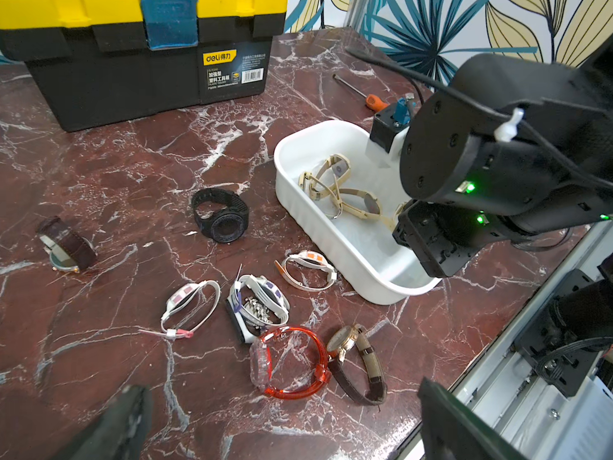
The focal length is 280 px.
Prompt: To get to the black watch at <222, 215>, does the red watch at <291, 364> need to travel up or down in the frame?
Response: Up.

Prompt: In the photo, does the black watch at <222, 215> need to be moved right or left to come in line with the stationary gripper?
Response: Right.

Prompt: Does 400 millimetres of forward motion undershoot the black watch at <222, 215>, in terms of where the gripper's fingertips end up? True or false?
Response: False.

